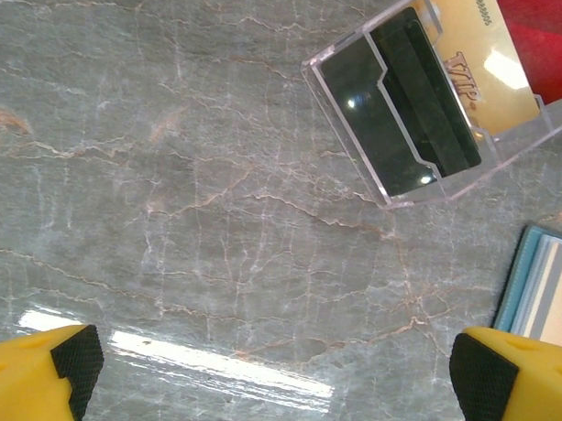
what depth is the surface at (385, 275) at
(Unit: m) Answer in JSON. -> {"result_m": 0.246}
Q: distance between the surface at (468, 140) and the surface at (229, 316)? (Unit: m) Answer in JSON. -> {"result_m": 0.168}
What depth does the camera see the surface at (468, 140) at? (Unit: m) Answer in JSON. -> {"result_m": 0.196}
